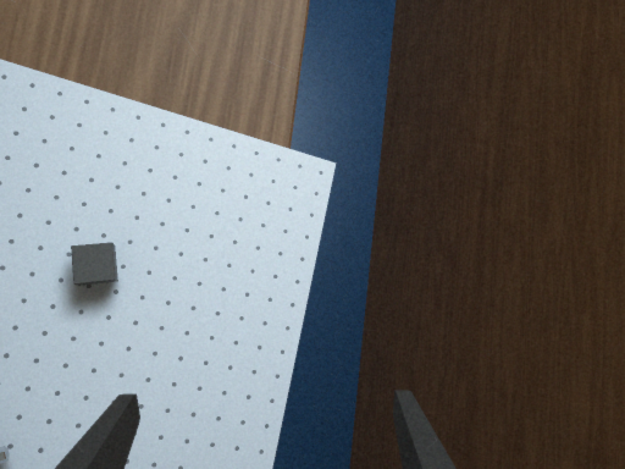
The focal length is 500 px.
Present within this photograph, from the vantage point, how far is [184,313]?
0.985 feet

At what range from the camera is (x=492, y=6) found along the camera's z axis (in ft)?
2.368

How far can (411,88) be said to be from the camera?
0.940 m

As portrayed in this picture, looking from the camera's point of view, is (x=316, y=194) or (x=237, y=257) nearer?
(x=237, y=257)

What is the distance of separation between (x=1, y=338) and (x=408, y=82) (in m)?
0.848

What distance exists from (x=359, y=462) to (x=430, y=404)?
264 mm

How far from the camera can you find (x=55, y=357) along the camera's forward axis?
277 mm

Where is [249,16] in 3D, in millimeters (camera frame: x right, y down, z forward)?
(-42, -146, 337)

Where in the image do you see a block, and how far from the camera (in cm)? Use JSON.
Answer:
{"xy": [94, 264], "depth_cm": 27.0}

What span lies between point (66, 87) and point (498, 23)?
0.607 metres

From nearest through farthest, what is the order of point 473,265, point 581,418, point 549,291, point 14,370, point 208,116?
point 14,370 < point 208,116 < point 581,418 < point 549,291 < point 473,265

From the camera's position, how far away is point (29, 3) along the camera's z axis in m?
0.297

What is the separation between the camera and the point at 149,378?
290mm

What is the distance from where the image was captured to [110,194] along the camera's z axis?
0.296m

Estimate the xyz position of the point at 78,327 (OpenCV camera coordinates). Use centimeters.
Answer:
(-13.1, 5.2, 28.2)

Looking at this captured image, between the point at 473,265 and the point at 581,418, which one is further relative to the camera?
the point at 473,265

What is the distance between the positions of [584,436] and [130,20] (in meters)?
0.504

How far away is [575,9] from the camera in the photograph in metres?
0.560
